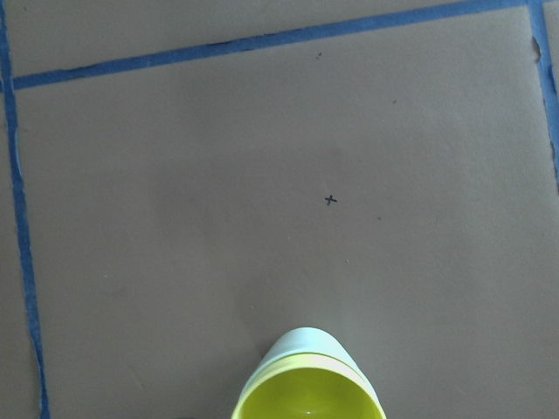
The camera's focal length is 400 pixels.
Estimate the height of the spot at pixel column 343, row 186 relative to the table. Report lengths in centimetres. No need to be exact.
It's 0cm up.
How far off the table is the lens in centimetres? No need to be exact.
It's 30cm up.
